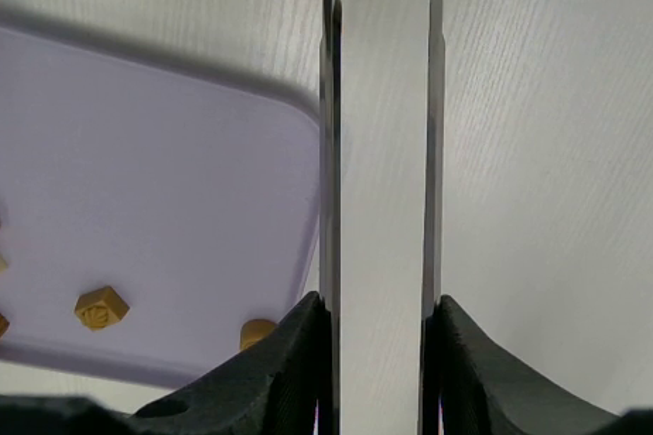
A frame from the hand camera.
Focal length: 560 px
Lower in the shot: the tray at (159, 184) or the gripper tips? the gripper tips
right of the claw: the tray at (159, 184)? nope
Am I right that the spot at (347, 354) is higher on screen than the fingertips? nope
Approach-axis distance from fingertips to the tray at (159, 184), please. 0.130 m
